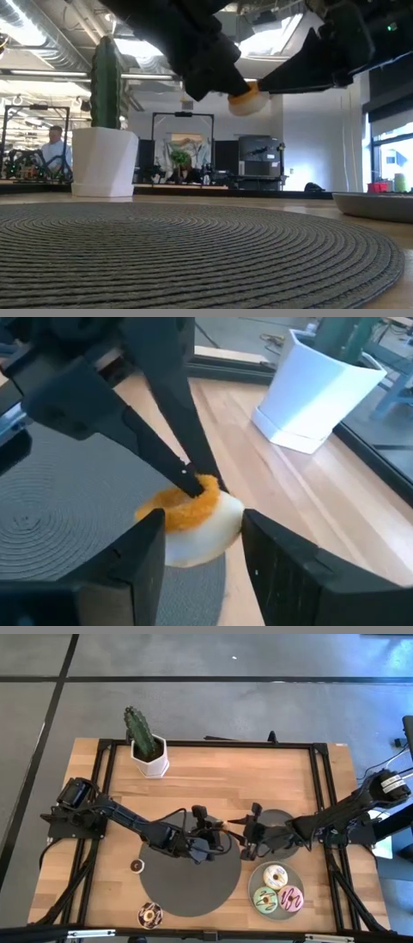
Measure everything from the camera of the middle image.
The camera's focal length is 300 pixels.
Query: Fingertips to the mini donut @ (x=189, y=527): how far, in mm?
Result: ~4mm
